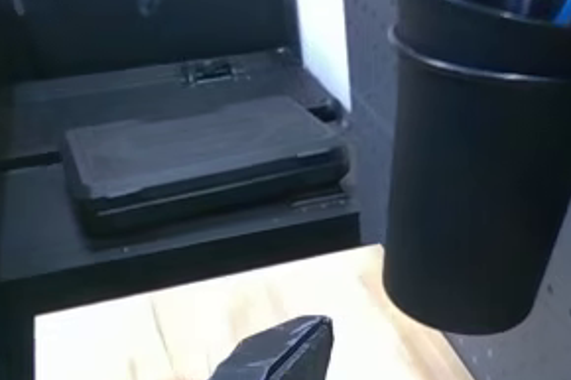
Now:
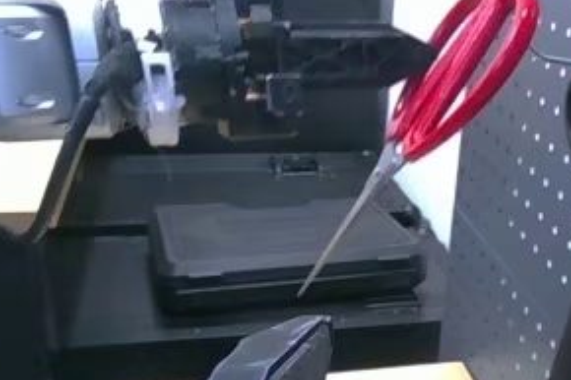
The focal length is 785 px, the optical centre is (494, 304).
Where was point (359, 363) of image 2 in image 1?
[286, 257]
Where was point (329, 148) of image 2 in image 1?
[241, 49]
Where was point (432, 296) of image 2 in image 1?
[357, 187]
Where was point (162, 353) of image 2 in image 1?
[90, 275]
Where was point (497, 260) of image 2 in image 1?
[391, 139]
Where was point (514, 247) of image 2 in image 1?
hidden
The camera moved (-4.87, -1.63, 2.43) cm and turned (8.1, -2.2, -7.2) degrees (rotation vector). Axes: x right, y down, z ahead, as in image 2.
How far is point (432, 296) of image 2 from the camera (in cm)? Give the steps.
Match in image 1: (357, 187)
Lens distortion: small
With the camera's turn undone = (357, 187) rotated by (-8.1, 2.2, 7.2) degrees = (398, 285)
Disparity in x = 398 − 432 = -34 px
Pixels from centre = 398 − 494 = -96 px
Depth = (focal length × move right − pixels from centre × move ahead) ÷ disparity = (785 × (-4.87) − (-96) × 2.43) ÷ (-34) = (-3822.95 − (-233.28)) ÷ (-34) = -3589.67 ÷ (-34) = 105.6 cm
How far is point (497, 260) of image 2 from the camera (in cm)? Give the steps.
Match in image 1: (391, 139)
Lens distortion: small
With the camera's turn undone = (391, 139) rotated by (-8.1, 2.2, 7.2) degrees = (437, 243)
Disparity in x = 437 − 497 = -60 px
Pixels from centre = 437 − 494 = -57 px
Depth = (focal length × move right − pixels from centre × move ahead) ÷ disparity = (785 × (-4.87) − (-57) × 2.43) ÷ (-60) = (-3822.95 − (-138.51)) ÷ (-60) = -3684.44 ÷ (-60) = 61.4 cm
